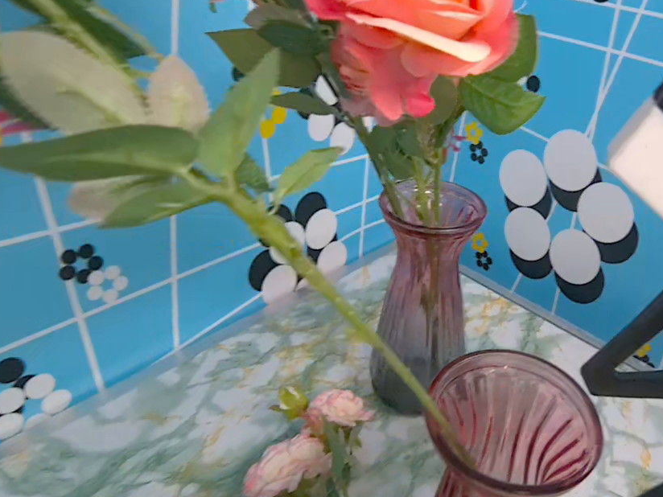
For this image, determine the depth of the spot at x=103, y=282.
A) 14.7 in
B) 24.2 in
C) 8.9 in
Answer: B
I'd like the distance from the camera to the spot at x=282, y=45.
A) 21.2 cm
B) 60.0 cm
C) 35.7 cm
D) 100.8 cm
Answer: C
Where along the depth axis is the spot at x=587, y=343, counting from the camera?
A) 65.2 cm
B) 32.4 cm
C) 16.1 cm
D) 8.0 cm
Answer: A
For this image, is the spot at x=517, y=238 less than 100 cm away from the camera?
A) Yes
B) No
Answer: A
